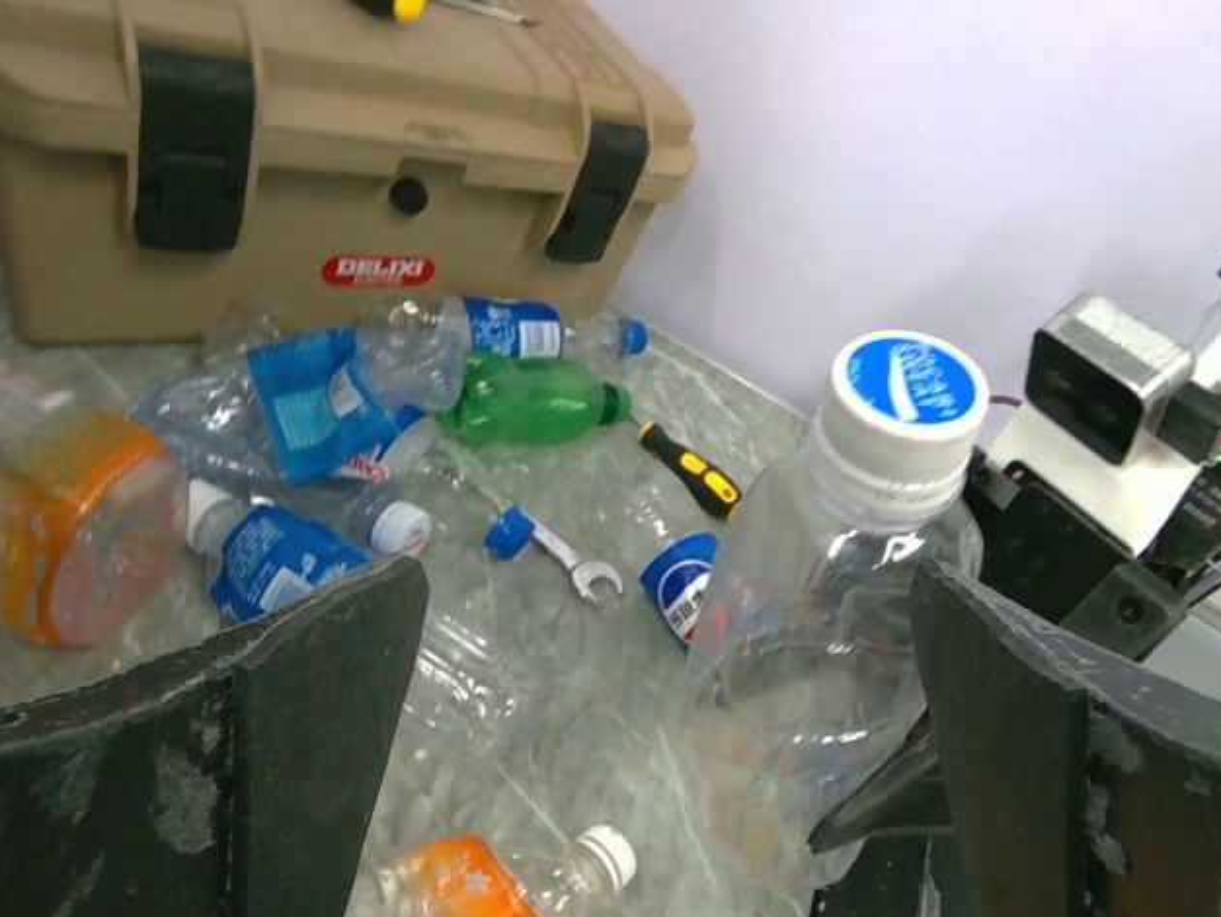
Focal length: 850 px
1. If the right half of the photo were blacked out, could you still see the part of the tan plastic toolbox at pixel column 313, row 155?
A. no
B. yes
B.
2. Would shoving the blue-and-white cap at pixel column 898, row 420 rightward bring it closer to the middle of the picture?
A. no
B. yes
A.
